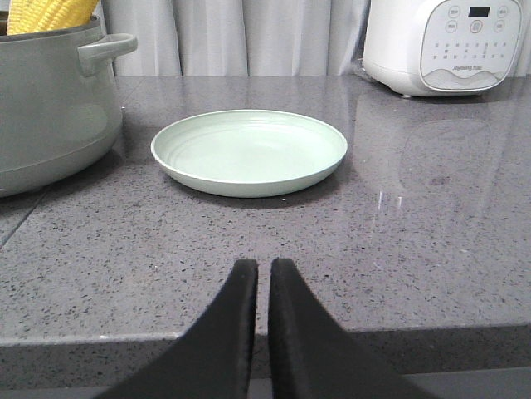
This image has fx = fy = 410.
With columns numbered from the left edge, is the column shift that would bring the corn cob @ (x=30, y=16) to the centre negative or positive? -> positive
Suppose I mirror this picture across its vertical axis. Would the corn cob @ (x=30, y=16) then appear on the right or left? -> right
